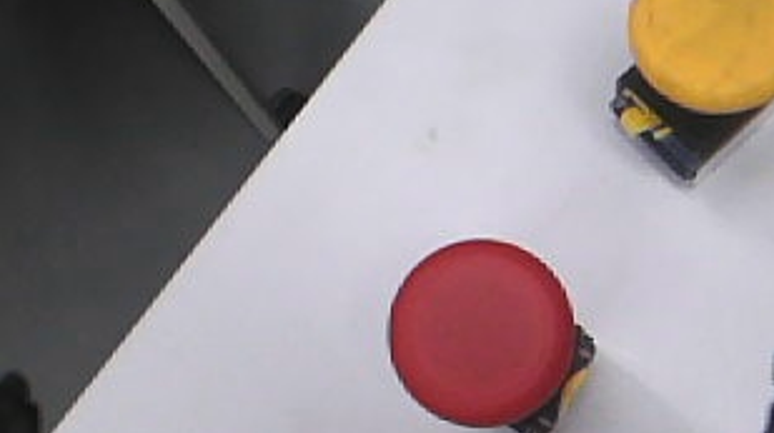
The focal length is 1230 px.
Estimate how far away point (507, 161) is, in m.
0.334
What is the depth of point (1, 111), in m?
1.198
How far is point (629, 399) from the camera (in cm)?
31.5
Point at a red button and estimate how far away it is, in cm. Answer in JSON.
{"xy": [484, 326], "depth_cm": 25.0}
